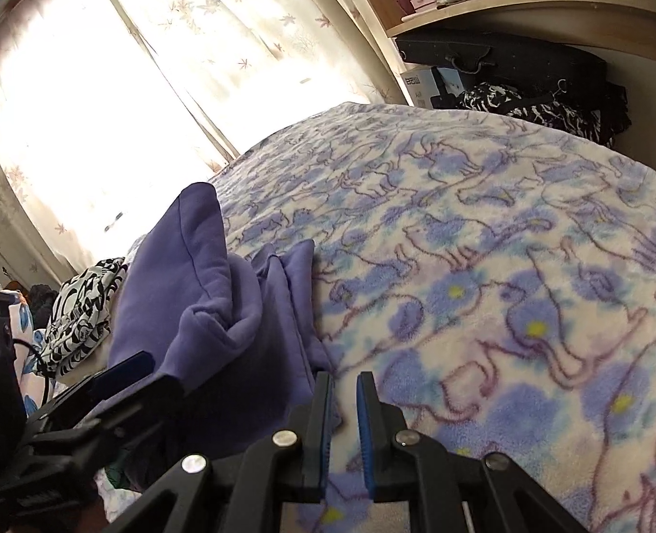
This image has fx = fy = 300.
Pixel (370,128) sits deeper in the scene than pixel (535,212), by 36.3 centimetres.
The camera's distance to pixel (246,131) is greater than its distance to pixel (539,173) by 94.9 centimetres.
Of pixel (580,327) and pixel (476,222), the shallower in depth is pixel (580,327).
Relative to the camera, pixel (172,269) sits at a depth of 27.2 centimetres.
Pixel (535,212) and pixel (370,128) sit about 45.2 centimetres from each other.
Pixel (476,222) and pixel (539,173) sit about 12.2 centimetres from each other.
